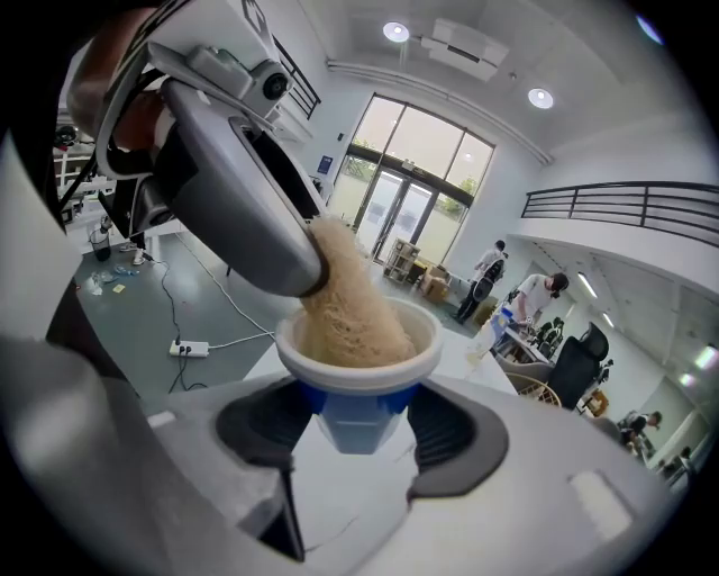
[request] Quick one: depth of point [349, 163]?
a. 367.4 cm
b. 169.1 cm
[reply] a. 367.4 cm
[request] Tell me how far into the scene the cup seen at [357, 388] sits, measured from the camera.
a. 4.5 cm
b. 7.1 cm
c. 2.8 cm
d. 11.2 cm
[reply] a. 4.5 cm
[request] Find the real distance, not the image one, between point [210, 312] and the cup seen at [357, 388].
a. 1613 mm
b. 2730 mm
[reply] a. 1613 mm
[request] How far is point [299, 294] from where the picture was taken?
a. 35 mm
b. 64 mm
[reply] b. 64 mm
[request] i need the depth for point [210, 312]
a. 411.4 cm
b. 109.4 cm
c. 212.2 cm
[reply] b. 109.4 cm
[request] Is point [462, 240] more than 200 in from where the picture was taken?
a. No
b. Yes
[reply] a. No
